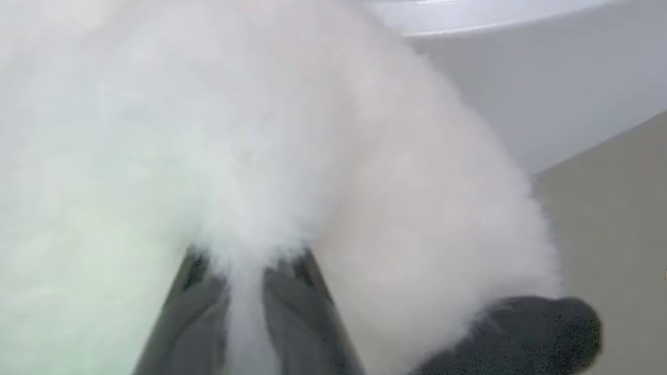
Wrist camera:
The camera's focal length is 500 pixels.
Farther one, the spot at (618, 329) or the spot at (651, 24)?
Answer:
The spot at (618, 329).
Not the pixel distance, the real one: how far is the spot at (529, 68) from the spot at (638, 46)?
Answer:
0.051 meters.
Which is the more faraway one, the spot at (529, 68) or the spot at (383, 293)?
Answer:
The spot at (529, 68).
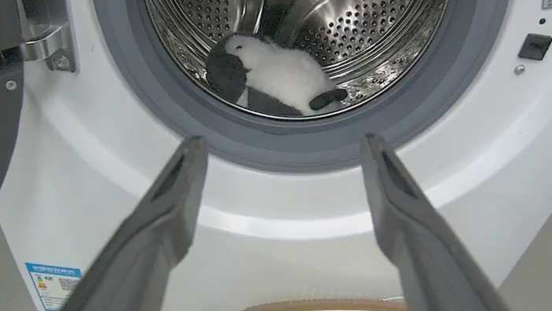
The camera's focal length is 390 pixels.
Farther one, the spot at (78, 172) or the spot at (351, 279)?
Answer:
The spot at (351, 279).
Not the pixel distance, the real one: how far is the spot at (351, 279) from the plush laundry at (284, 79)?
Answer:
0.269 meters.
